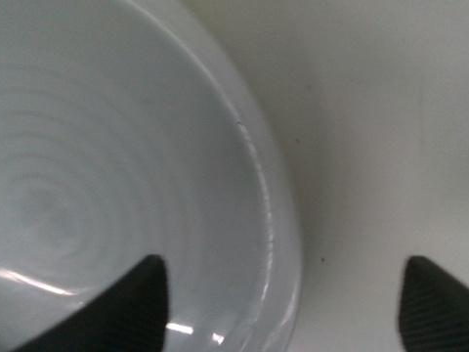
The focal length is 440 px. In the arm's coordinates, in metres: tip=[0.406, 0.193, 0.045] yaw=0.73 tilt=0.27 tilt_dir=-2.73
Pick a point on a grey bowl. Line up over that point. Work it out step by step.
Grey bowl: pixel (91, 186)
Spot straight below the gripper: (301, 242)
Error right in the picture ≈ -0.075 m
Error up in the picture ≈ 0.016 m
Picture right, in the arm's axes = (cos(yaw), sin(yaw)) = (cos(0.73), sin(0.73)) = (0.745, 0.667)
Picture up, in the arm's axes = (-sin(yaw), cos(yaw)) = (-0.667, 0.745)
Move = error right × picture right + error up × picture up = -0.075 × (0.745, 0.667) + 0.016 × (-0.667, 0.745) = (-0.067, -0.038) m
Target = tip + move = (0.406, 0.193) + (-0.067, -0.038) = (0.339, 0.155) m
Distance to move = √((-0.067)² + (-0.038)²) = 0.077 m
Already lined up (within 0.02 m)? 0.077 ≥ 0.02, so no
